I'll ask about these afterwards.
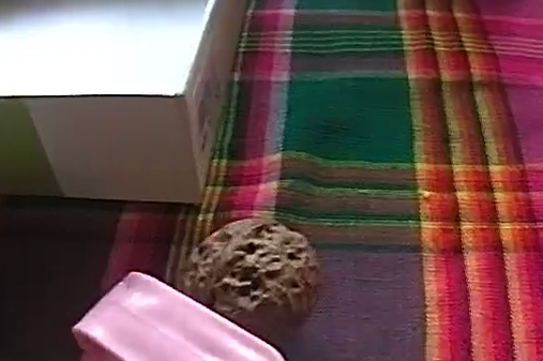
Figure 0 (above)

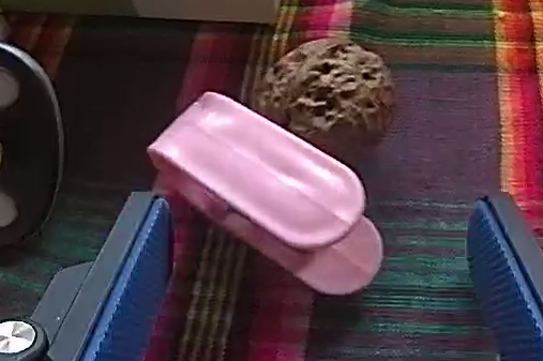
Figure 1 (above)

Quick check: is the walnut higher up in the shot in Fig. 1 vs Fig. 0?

yes

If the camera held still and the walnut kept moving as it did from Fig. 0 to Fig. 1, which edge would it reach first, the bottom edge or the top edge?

the top edge

